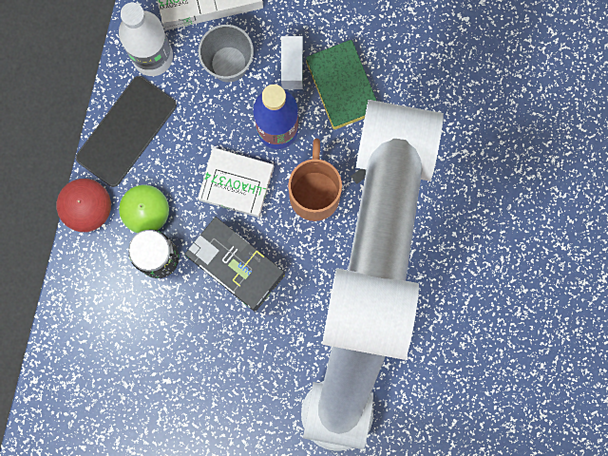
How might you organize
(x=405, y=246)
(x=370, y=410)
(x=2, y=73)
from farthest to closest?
1. (x=2, y=73)
2. (x=370, y=410)
3. (x=405, y=246)

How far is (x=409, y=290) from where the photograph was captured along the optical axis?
4.342 feet

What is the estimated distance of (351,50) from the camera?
195.6 cm

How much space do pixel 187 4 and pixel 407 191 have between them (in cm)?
66.5

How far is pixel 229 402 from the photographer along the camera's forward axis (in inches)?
76.01

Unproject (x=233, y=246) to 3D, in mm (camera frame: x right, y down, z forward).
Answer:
(-97, 25, 1877)

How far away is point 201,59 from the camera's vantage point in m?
1.907

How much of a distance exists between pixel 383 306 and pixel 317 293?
64.1 cm

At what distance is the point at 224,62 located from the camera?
6.495ft

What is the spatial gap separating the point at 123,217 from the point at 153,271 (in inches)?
4.14

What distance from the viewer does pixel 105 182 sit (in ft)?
6.424

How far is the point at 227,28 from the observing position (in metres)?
1.915

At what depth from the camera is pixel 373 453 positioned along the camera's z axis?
1.922m

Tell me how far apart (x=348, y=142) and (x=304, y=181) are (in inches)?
3.35

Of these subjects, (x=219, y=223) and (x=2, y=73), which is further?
(x=2, y=73)

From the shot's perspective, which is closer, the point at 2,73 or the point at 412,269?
the point at 412,269

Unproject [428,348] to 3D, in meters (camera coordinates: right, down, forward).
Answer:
(0.177, 0.170, 1.938)
